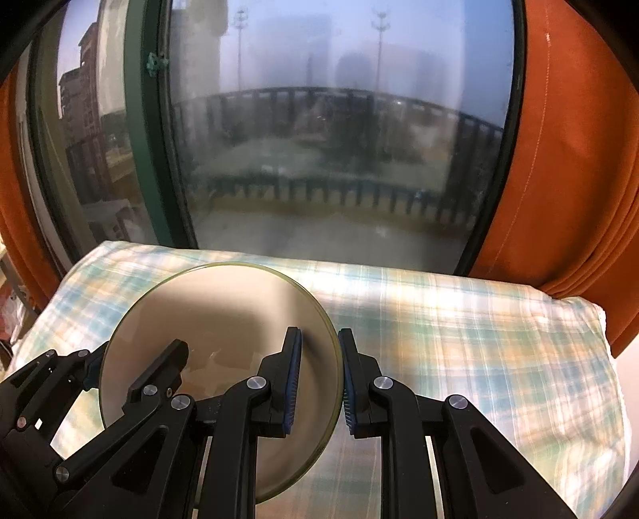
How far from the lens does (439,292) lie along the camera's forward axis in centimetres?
32.6

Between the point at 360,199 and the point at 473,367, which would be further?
the point at 360,199

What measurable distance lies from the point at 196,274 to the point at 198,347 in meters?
0.05

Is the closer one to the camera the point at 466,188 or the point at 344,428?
the point at 344,428

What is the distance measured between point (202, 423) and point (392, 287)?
30.7cm

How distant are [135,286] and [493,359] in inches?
21.21

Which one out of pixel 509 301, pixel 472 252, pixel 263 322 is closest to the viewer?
pixel 263 322

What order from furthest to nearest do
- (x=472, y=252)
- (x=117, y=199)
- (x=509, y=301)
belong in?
1. (x=117, y=199)
2. (x=472, y=252)
3. (x=509, y=301)

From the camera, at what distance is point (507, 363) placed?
24.2 cm

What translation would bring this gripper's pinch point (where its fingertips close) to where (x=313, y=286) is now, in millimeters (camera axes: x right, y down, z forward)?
(-7, -20, 207)

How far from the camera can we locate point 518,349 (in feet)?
0.83

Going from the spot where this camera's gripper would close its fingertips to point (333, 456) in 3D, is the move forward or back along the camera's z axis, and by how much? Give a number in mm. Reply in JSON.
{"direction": "forward", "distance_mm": 50}

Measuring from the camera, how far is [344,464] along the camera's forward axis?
17.3 centimetres

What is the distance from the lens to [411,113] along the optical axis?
1.176 feet

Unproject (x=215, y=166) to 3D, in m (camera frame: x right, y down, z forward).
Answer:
(-0.232, -0.244, 0.487)

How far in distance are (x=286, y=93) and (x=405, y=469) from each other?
51.1 cm

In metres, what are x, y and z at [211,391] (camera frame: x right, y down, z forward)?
(-0.073, 0.081, 0.144)

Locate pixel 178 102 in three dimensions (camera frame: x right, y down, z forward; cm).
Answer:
(-30.8, -38.2, 38.1)

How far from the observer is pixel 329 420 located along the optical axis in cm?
8.1

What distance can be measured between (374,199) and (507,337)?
1.205ft

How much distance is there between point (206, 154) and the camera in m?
0.47

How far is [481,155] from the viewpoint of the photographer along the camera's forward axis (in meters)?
0.37

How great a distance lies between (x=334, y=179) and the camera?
1.567 feet

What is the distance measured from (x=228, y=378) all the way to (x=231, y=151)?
472 millimetres

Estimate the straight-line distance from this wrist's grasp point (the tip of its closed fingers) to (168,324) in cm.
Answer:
9.5

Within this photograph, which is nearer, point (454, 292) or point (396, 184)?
point (454, 292)

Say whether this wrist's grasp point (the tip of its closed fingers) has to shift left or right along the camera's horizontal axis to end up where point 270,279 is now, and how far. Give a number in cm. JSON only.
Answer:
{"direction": "left", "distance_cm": 2.7}
